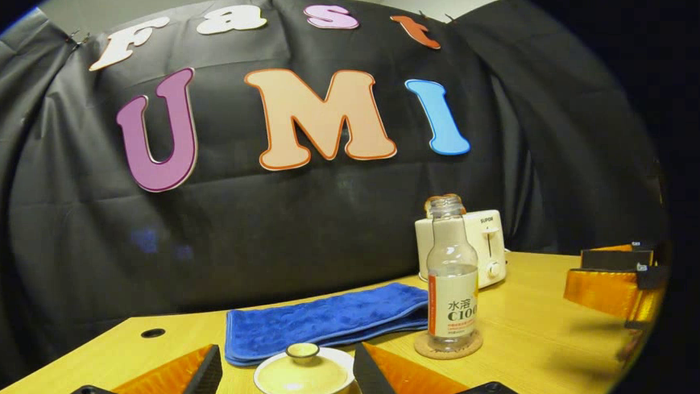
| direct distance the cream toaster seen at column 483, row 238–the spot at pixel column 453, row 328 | 9.6 in |
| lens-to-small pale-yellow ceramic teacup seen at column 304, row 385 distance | 5.1 in |
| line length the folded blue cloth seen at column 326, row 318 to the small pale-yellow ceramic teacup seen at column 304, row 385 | 7.9 in |
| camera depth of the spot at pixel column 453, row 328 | 9.0 in |
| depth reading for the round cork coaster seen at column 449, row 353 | 8.7 in |
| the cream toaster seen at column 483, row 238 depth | 16.6 in |
